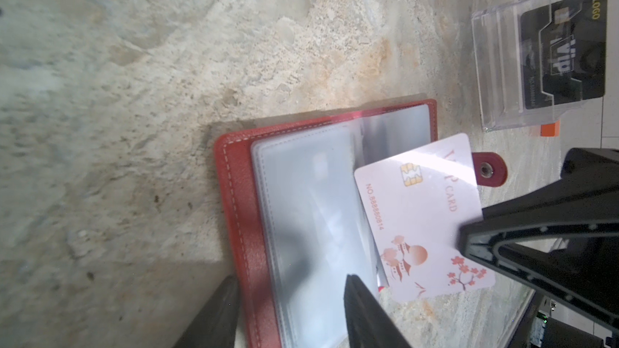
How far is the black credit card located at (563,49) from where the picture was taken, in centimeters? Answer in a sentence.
The estimated depth of the black credit card located at (563,49) from the camera is 21.7 centimeters.

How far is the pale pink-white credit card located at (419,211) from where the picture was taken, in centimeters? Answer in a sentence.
The estimated depth of the pale pink-white credit card located at (419,211) from the camera is 13.4 centimeters.

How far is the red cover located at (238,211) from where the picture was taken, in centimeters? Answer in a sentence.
The estimated depth of the red cover located at (238,211) from the camera is 9.4 centimeters.

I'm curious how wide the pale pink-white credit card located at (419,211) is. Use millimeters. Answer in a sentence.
The breadth of the pale pink-white credit card located at (419,211) is about 61 millimeters.

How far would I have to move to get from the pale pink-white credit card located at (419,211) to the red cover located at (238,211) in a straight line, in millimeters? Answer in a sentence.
Between the pale pink-white credit card located at (419,211) and the red cover located at (238,211), the distance is 100 millimeters.

